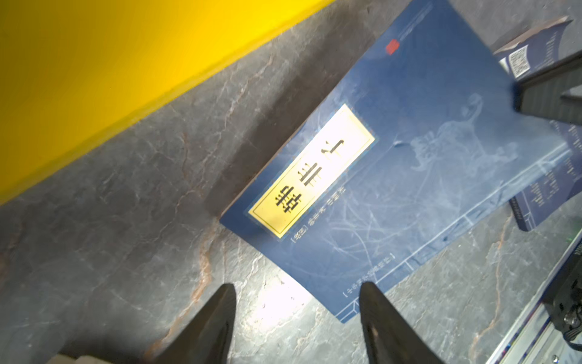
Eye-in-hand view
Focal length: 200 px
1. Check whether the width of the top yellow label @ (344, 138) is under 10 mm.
No.
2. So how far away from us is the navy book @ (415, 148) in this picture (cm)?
13.2 cm.
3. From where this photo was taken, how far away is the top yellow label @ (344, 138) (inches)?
The top yellow label @ (344, 138) sits about 5.2 in away.
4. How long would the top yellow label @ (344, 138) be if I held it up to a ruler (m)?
0.090 m or so.
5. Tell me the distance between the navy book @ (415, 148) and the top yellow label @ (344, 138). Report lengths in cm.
Straight line: 4.6 cm.
